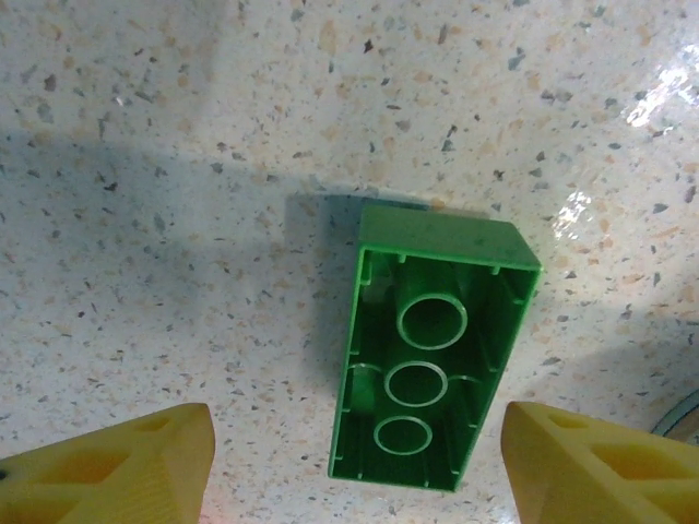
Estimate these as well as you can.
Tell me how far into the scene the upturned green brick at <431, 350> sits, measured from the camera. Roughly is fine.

3 in

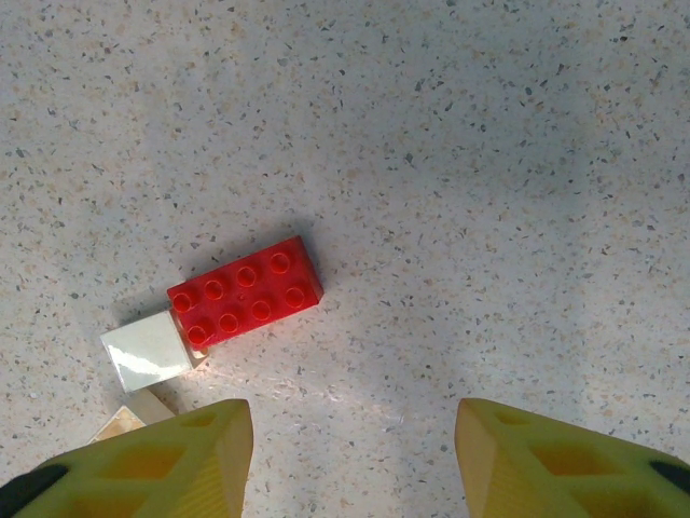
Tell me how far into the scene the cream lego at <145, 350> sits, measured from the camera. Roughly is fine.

8 in

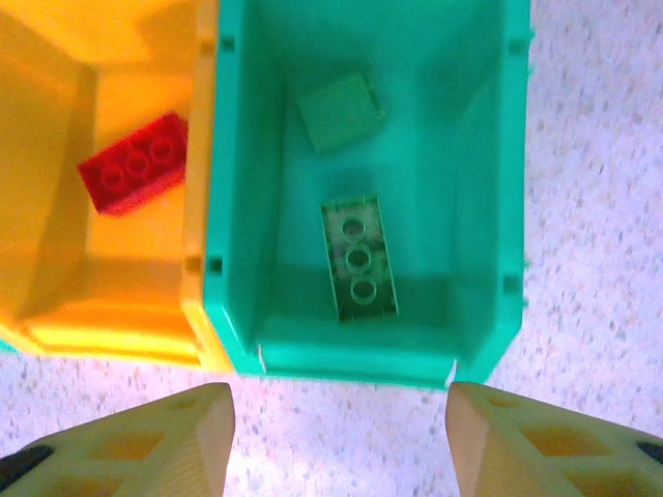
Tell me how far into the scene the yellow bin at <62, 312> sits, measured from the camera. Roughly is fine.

9 in

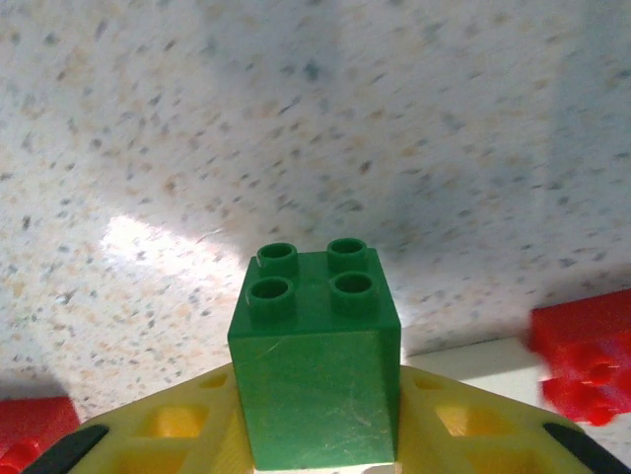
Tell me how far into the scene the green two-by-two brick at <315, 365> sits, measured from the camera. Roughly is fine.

3 in

